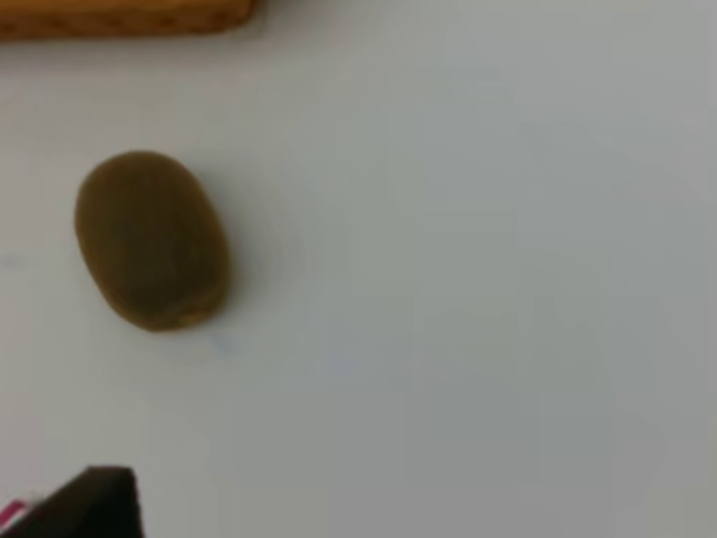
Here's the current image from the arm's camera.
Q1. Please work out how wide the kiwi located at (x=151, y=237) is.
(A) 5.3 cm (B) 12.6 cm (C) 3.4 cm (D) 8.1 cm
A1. (A)

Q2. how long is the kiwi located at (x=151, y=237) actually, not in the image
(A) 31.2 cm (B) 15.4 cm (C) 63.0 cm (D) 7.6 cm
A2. (D)

